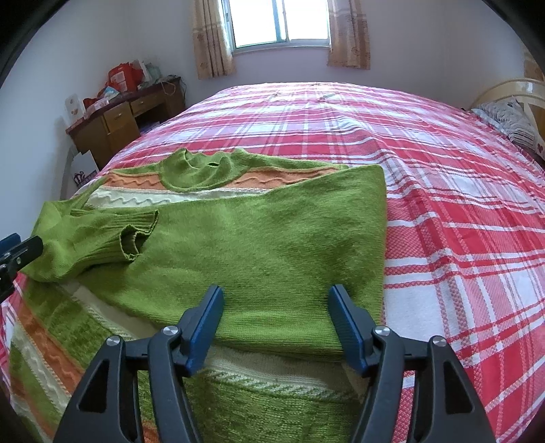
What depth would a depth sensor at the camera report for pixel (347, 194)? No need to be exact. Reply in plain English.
It's 156 mm away.
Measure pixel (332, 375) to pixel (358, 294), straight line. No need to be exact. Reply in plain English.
About 48 mm, straight-line.
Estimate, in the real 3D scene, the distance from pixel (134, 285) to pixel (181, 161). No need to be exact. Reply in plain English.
roughly 197 mm
